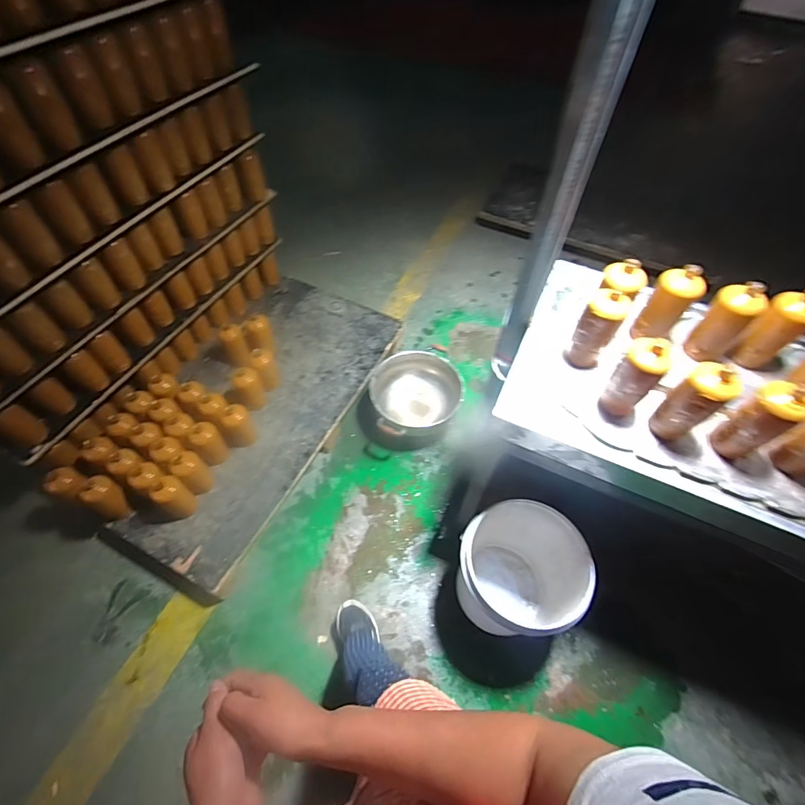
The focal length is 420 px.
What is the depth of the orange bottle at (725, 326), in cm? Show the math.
Opposite edges: (758, 282), (691, 358)
True size ≈ 22.8 cm
Size in the image = √((758 − 691)² + (358 − 282)²) = 101 px
Depth = focal length × true size ÷ size in the image = 420 × 22.8 ÷ 101 = 94.8 cm
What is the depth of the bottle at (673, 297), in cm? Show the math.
Opposite edges: (699, 266), (633, 338)
True size ≈ 21.7 cm
Size in the image = √((699 − 633)² + (338 − 266)²) = 98 px
Depth = focal length × true size ÷ size in the image = 420 × 21.7 ÷ 98 = 93.0 cm
